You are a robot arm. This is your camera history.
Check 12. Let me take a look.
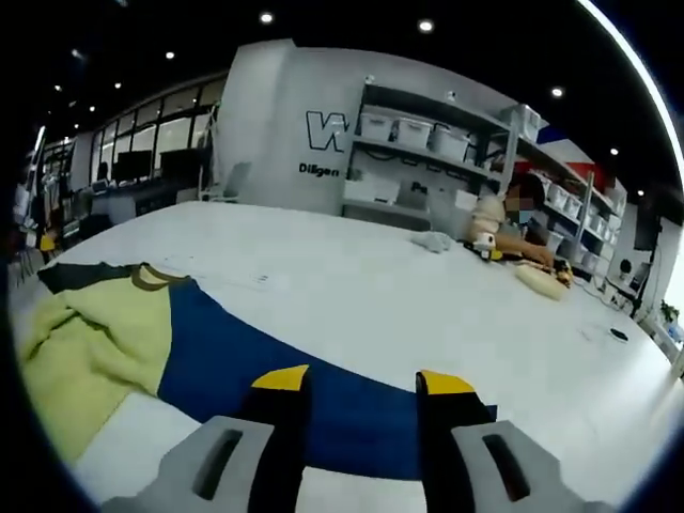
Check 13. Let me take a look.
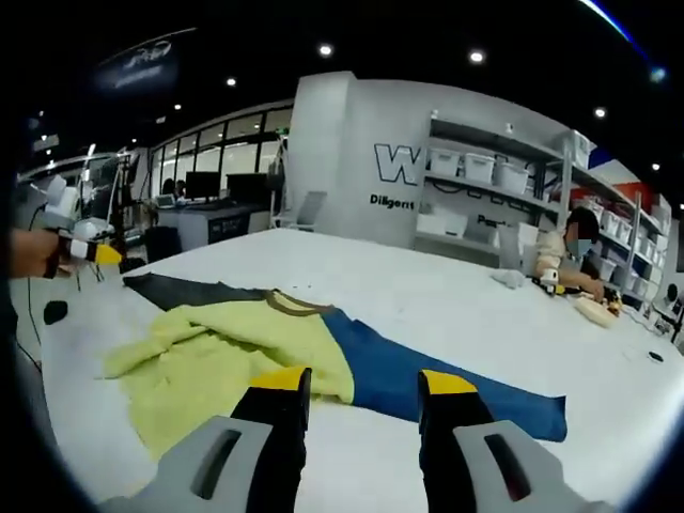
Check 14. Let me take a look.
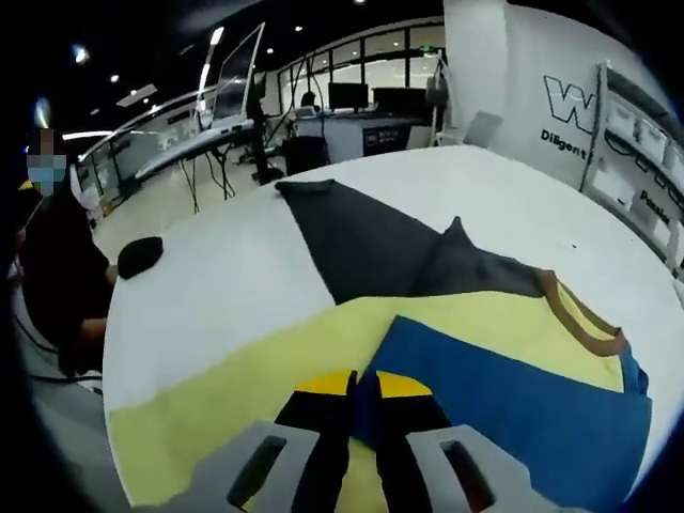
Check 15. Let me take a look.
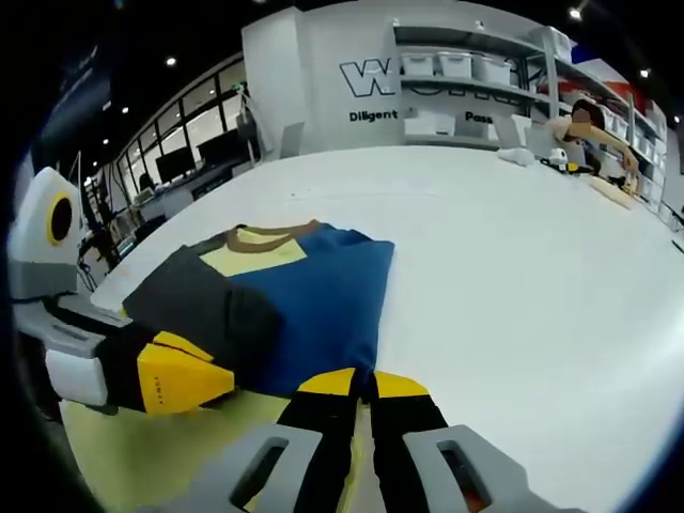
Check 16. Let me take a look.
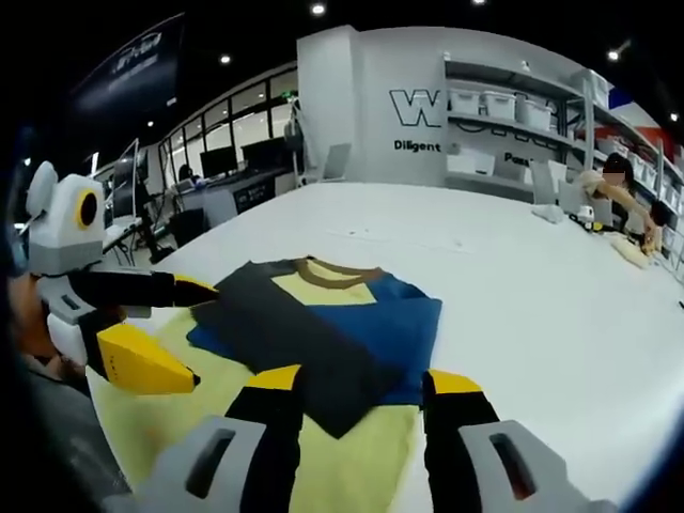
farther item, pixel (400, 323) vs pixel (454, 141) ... pixel (454, 141)
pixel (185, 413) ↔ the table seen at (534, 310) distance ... 45.2cm
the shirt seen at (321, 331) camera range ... 24.5cm
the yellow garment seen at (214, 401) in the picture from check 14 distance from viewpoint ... 10.6cm
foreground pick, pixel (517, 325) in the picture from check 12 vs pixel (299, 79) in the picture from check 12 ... pixel (517, 325) in the picture from check 12
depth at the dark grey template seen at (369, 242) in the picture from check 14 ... 22.7cm
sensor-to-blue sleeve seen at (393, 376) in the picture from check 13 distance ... 26.5cm
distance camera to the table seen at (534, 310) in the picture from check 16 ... 24.4cm
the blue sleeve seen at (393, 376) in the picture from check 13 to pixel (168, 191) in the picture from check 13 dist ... 355.6cm
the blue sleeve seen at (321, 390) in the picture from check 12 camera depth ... 18.7cm
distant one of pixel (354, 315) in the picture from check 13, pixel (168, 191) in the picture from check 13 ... pixel (168, 191) in the picture from check 13
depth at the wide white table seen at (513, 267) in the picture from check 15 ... 17.5cm
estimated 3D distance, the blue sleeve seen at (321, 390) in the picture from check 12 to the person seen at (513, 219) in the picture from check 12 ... 120.3cm
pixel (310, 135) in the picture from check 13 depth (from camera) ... 227.5cm
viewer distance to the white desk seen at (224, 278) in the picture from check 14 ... 19.8cm
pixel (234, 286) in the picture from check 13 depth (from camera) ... 45.0cm
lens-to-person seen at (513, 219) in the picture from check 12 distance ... 94.6cm
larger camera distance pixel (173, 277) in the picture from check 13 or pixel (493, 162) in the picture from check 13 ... pixel (493, 162) in the picture from check 13
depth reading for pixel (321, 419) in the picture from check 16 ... 15.9cm
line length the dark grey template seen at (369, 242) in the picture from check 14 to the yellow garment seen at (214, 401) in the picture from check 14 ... 19.6cm
